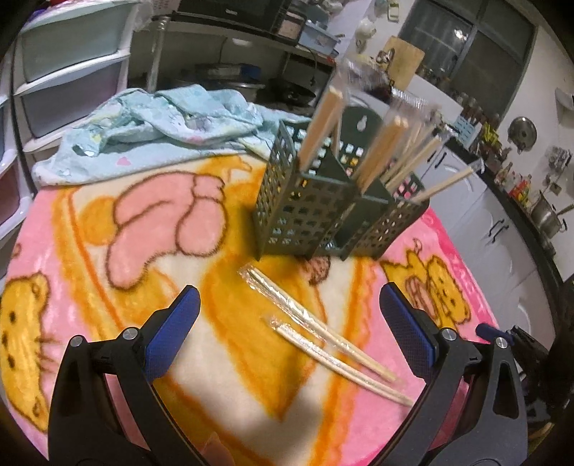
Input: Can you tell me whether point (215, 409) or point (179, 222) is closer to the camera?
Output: That's point (215, 409).
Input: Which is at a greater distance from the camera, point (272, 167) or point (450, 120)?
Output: Point (450, 120) is farther.
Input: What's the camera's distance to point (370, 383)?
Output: 16.3 cm, roughly.
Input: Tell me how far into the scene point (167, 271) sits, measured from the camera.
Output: Somewhere near 18.0 cm.
